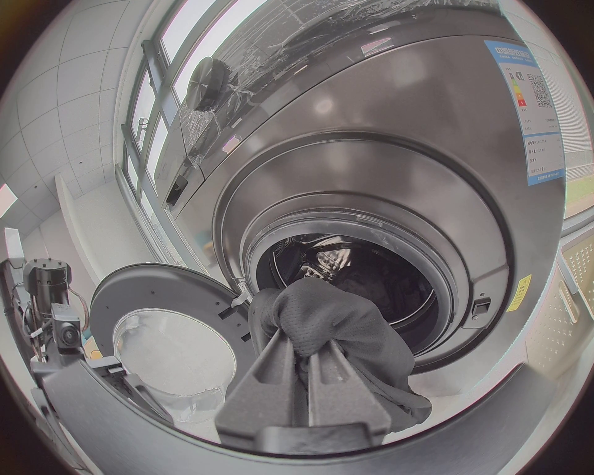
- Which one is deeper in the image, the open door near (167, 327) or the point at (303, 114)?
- the open door near (167, 327)
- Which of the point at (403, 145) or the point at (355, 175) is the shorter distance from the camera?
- the point at (403, 145)
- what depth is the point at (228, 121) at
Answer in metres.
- 0.126 m
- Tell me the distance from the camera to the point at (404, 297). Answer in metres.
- 0.319 m
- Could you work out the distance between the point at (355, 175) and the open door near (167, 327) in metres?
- 0.387 m
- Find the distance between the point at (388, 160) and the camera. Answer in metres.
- 0.099 m
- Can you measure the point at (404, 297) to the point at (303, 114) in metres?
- 0.401 m
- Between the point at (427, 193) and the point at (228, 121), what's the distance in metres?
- 0.182 m
